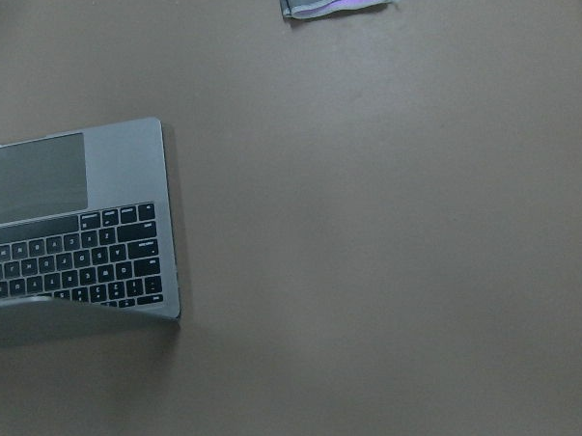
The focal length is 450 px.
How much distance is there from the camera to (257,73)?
477mm

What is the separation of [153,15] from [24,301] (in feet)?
1.26

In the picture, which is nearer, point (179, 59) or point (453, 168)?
point (453, 168)

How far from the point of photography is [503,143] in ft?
1.44

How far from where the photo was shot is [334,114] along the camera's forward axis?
1.512 feet

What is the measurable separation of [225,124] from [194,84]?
0.194ft

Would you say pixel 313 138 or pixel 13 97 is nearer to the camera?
pixel 313 138

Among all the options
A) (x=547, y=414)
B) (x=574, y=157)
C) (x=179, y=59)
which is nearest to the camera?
(x=547, y=414)

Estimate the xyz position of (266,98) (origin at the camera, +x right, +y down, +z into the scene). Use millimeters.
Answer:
(-25, -126, 471)

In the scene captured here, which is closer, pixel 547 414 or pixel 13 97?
pixel 547 414

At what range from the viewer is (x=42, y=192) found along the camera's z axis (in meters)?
0.47

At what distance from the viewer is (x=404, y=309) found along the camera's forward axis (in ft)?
1.38

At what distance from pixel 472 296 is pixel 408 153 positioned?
0.15m

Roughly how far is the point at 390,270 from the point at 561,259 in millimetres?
156

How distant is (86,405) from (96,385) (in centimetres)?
2.1

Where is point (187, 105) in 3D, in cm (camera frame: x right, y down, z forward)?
(-11.1, -12.1, 47.9)

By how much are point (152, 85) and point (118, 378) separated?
12.11 inches

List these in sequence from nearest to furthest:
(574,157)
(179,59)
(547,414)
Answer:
(547,414), (574,157), (179,59)

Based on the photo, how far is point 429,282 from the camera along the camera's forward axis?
42.2cm

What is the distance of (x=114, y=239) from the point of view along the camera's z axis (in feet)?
1.48

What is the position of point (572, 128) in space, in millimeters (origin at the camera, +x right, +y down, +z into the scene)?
(273, -87, 435)

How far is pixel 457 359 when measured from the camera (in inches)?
16.07

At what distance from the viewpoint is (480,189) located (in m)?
0.43
